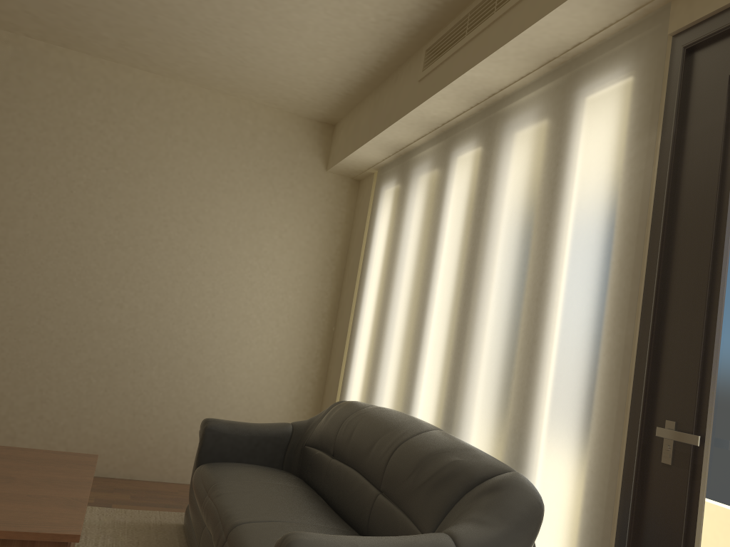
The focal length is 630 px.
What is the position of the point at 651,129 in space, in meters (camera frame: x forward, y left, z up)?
(2.21, -1.00, 0.50)

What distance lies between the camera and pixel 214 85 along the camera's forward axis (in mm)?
4839

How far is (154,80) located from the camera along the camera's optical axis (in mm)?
4809

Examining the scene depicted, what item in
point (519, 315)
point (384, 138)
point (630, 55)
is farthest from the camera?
point (384, 138)

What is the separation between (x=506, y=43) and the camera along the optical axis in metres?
2.73

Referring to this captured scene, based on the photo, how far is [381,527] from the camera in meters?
2.54

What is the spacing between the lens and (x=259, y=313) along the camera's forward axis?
499 centimetres

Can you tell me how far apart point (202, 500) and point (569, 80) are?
260 cm

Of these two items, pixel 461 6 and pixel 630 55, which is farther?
pixel 461 6

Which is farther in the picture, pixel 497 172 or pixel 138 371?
pixel 138 371

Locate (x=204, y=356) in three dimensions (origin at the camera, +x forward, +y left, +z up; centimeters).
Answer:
(483, 123, -63)

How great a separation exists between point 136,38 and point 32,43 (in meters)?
0.91

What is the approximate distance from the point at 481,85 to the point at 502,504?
6.65ft

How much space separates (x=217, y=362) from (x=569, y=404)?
125 inches

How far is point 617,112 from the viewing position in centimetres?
239

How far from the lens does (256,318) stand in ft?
16.3

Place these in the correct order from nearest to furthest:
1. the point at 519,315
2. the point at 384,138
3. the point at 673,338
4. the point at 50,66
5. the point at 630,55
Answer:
the point at 673,338
the point at 630,55
the point at 519,315
the point at 384,138
the point at 50,66

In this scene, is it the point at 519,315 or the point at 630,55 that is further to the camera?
the point at 519,315

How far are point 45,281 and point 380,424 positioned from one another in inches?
112

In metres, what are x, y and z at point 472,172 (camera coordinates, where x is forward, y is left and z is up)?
(3.41, -0.58, 0.54)

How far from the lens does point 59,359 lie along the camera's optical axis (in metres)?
4.48

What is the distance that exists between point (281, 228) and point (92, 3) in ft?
6.70

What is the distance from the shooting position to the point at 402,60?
12.9ft
